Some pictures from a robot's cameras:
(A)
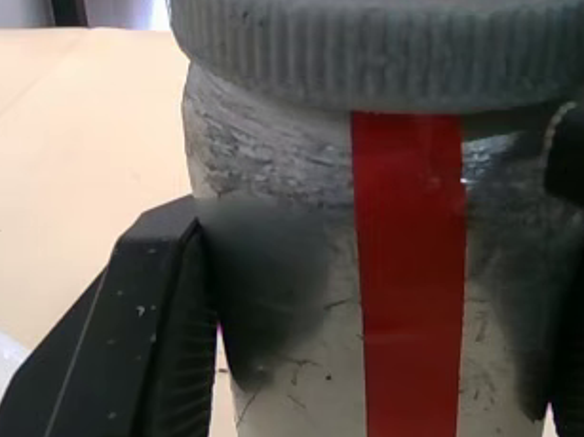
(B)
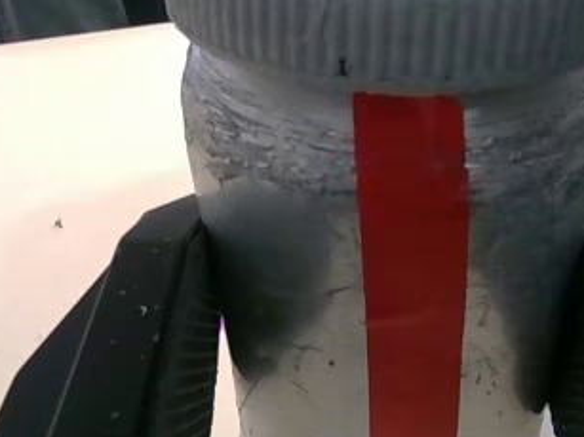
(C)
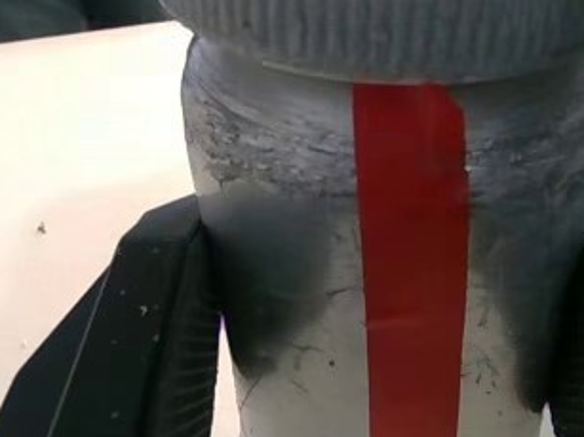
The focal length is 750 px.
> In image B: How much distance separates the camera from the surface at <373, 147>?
63 mm from the camera.
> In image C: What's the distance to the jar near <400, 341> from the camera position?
Around 73 mm.
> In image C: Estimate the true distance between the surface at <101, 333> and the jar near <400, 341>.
That's roughly 28 mm.
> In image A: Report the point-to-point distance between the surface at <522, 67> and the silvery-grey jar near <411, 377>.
Close to 32 mm.
